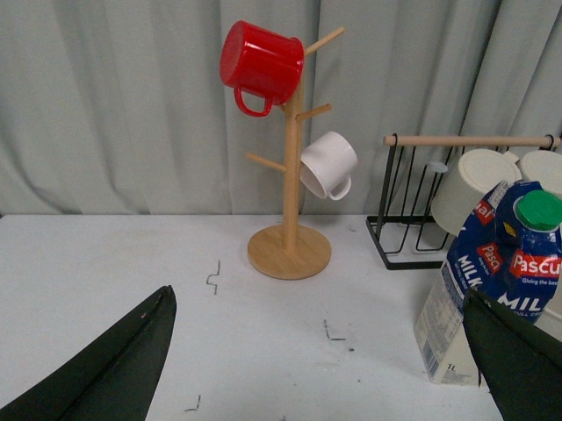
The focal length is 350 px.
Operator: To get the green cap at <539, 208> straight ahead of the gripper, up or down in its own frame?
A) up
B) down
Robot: B)
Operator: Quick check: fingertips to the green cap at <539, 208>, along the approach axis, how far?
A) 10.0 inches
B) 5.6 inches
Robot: B)
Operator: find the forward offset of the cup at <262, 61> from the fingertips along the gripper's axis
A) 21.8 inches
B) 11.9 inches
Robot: B)
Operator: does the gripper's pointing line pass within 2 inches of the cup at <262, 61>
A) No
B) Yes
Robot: B)
